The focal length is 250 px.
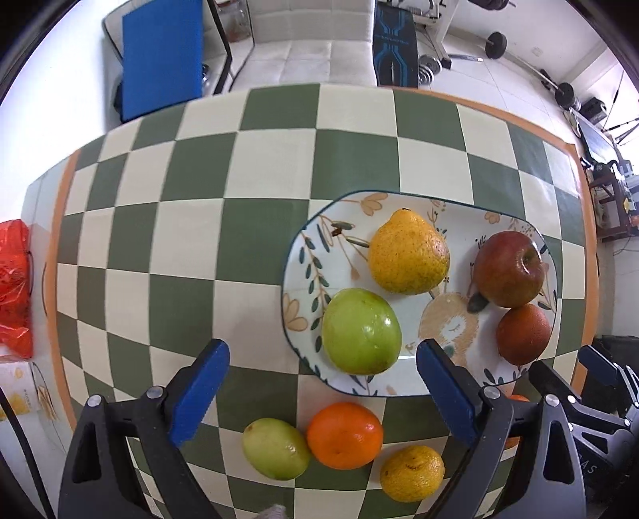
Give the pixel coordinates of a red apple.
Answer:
[508, 268]

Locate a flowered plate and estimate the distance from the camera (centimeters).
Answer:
[308,248], 17.9 centimeters

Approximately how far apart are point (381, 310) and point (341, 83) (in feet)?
2.137

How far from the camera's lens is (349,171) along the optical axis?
20.3 centimetres

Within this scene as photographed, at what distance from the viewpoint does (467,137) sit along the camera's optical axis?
0.204m

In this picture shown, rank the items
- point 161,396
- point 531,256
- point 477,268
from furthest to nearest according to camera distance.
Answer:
1. point 477,268
2. point 531,256
3. point 161,396

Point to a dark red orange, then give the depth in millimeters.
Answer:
(523, 334), 139 millimeters

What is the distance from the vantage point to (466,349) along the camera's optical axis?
7.31 inches

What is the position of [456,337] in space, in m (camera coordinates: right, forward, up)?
(0.119, 0.187, -0.059)

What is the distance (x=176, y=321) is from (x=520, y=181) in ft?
1.312

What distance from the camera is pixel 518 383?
0.620ft

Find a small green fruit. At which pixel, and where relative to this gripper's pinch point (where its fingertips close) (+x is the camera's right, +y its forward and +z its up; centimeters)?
(276, 449), offset (-3.4, 1.8, -10.1)

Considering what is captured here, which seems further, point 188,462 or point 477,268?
point 188,462

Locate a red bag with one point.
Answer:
[14,288]

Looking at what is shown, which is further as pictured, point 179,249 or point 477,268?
point 179,249

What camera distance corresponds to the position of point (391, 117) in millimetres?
206

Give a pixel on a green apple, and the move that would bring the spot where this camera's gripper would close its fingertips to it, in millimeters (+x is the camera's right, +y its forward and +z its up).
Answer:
(362, 331), offset (24, 10, -1)

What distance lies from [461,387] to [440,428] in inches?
7.14

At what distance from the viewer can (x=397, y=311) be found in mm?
189

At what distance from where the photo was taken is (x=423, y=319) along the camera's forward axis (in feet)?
0.619

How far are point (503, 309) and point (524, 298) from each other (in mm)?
52

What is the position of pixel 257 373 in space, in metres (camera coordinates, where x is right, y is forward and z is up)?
(-0.055, 0.196, -0.089)

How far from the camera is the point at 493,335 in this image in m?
0.185
